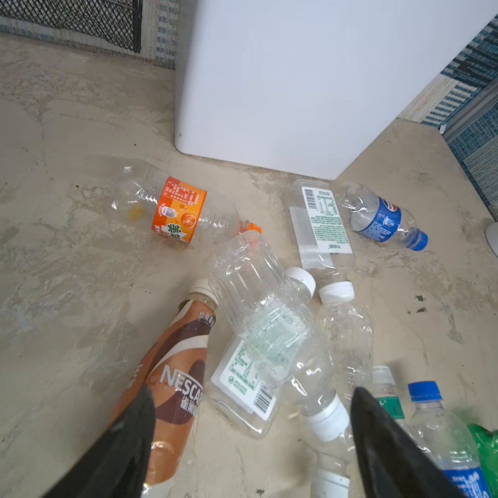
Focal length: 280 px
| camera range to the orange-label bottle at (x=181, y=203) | 0.272 metres |
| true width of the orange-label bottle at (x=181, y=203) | 0.041 metres |
